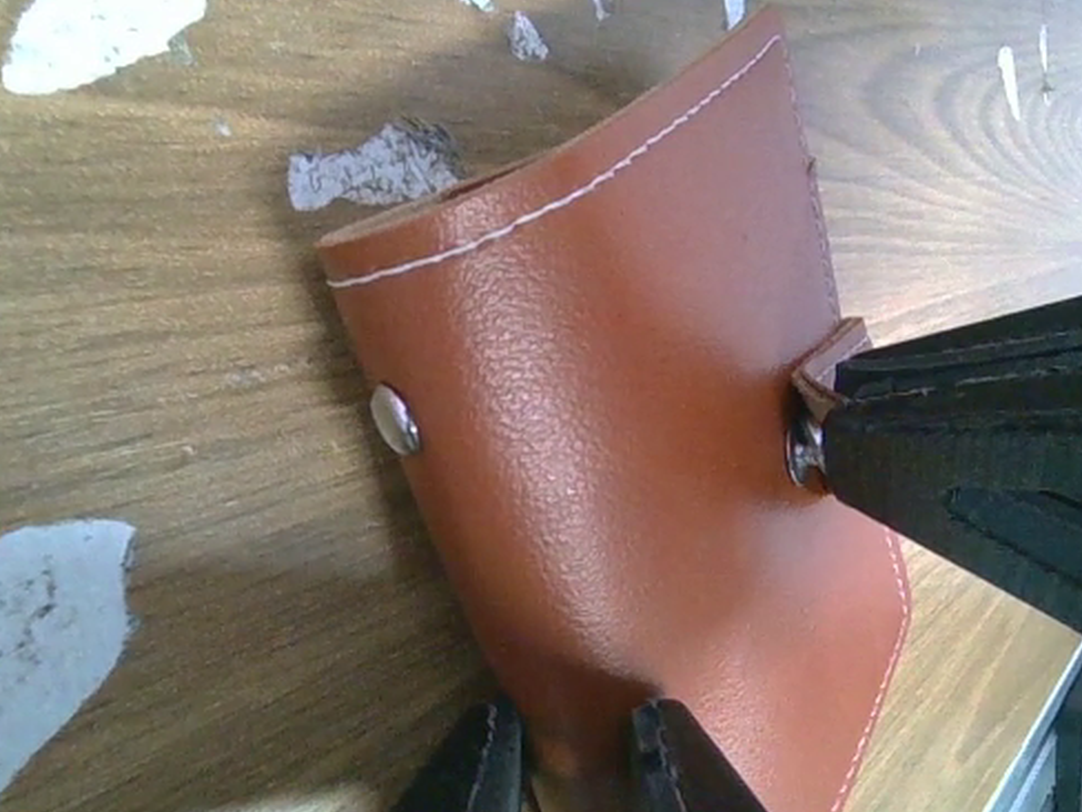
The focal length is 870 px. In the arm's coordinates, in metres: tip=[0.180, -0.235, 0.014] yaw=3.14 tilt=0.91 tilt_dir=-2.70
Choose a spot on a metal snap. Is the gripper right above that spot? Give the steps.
Metal snap: pixel (803, 449)
Spot straight below the gripper: (573, 758)
Error right in the picture ≈ 0.037 m
Error up in the picture ≈ 0.031 m
Picture right, in the arm's axes = (cos(yaw), sin(yaw)) = (cos(3.14), sin(3.14)) = (-1.000, 0.002)
Picture up, in the arm's axes = (-sin(yaw), cos(yaw)) = (-0.002, -1.000)
Move = error right × picture right + error up × picture up = 0.037 × (-1.000, 0.002) + 0.031 × (-0.002, -1.000) = (-0.037, -0.031) m
Target = tip + move = (0.180, -0.235) + (-0.037, -0.031) = (0.143, -0.266) m
Length of the move = √((-0.037)² + (-0.031)²) = 0.048 m
Lined up (within 0.02 m)? 0.048 ≥ 0.02, so no
